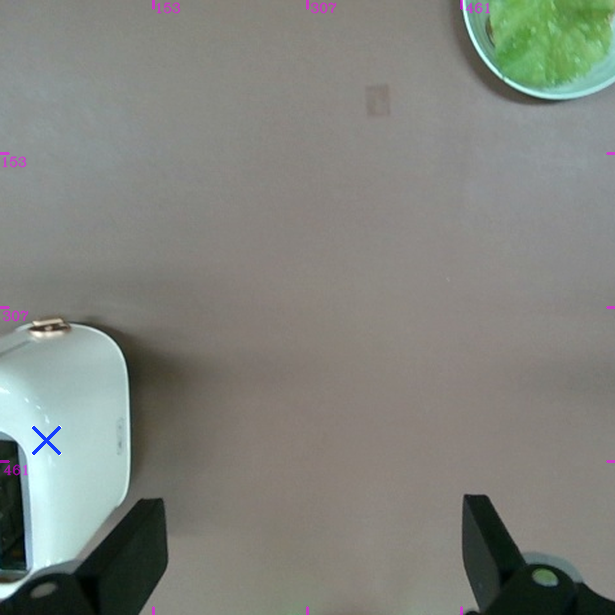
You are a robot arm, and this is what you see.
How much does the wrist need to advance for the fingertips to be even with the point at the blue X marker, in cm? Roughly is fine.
26 cm

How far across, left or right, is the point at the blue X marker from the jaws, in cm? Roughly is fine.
left by 25 cm

